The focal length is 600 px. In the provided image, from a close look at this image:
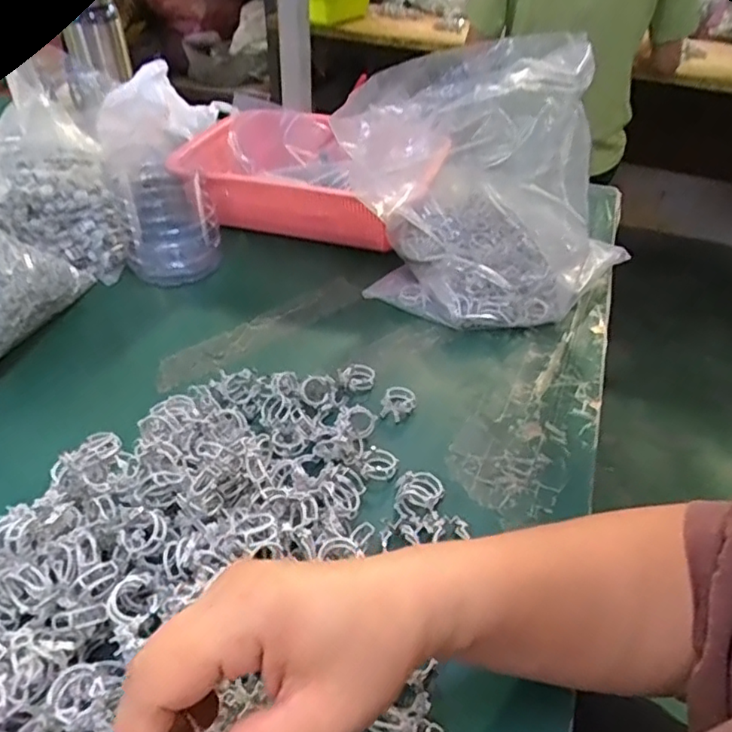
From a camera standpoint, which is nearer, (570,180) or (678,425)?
(570,180)

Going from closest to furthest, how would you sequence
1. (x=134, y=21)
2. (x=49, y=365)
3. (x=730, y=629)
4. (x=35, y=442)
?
1. (x=730, y=629)
2. (x=35, y=442)
3. (x=49, y=365)
4. (x=134, y=21)

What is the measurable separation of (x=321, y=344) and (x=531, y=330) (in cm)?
20.0

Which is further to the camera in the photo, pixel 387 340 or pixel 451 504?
pixel 387 340

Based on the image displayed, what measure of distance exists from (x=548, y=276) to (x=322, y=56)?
146.4 cm

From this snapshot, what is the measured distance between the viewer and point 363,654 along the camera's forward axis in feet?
0.675

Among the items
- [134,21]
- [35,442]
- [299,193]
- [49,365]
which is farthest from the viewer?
[134,21]

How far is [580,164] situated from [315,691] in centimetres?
50.9

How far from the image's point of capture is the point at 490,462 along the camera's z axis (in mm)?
443

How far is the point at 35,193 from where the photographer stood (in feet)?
1.922

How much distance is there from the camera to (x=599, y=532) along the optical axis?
0.990 feet

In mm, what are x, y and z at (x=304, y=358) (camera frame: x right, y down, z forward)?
(-55, -7, 535)

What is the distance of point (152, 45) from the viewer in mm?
1762

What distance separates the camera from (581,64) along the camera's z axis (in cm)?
49.3

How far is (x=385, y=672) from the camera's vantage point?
208 millimetres

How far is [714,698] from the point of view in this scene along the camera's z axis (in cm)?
26.5

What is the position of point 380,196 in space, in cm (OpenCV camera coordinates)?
(1.3, -15.3, 54.1)

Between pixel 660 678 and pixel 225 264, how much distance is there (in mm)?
541

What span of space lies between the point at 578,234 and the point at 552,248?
0.098 ft

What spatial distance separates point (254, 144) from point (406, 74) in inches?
11.42

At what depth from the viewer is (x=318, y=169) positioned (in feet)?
2.462

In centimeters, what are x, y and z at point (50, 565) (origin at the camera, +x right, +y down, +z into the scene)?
(-17.4, 11.0, 33.1)

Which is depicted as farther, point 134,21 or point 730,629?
point 134,21
